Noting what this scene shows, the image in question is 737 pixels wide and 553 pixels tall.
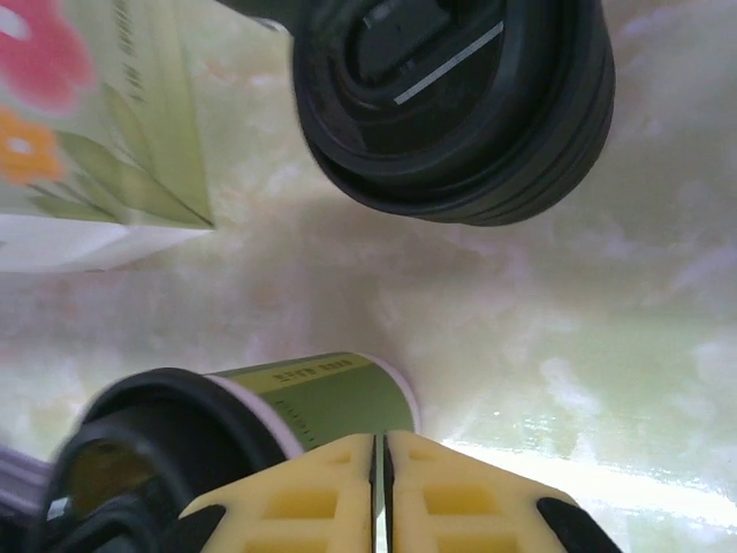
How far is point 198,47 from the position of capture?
0.259 metres

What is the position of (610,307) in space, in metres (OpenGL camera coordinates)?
(0.090, -0.011, -0.168)

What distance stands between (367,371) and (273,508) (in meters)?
0.120

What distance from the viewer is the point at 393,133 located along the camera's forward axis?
11.6 centimetres

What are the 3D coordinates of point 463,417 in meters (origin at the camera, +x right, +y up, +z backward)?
(0.040, -0.061, -0.195)

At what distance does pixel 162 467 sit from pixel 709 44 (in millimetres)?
210

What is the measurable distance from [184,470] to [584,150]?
0.143 meters

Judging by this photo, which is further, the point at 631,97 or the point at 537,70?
the point at 631,97

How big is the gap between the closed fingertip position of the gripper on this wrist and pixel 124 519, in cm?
6.6

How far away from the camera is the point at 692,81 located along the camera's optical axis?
0.503ft

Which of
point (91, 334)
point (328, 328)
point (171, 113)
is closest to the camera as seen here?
point (328, 328)

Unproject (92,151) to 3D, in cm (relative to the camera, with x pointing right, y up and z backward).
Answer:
(-12.5, 5.6, -19.9)

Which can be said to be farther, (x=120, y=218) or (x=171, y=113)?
(x=171, y=113)

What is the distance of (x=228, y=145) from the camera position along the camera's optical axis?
251mm

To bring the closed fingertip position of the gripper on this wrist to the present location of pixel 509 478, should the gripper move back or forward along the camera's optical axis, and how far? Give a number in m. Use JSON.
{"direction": "back", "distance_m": 0.024}

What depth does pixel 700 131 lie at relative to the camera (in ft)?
0.501

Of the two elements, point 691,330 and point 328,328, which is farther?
point 328,328

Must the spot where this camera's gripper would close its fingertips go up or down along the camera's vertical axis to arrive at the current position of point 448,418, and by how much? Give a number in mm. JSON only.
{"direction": "down", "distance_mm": 26}

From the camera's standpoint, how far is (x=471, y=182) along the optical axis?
0.117 m

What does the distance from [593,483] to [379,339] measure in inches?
4.13

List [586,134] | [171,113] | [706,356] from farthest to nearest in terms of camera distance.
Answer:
1. [171,113]
2. [706,356]
3. [586,134]

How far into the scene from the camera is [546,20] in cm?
9.6

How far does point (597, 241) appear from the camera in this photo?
0.169 m

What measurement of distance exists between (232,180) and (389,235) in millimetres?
103

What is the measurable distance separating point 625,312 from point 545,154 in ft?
0.278

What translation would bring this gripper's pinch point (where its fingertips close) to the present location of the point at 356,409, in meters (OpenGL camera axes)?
(-0.007, -0.010, -0.064)

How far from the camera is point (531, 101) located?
0.102 metres
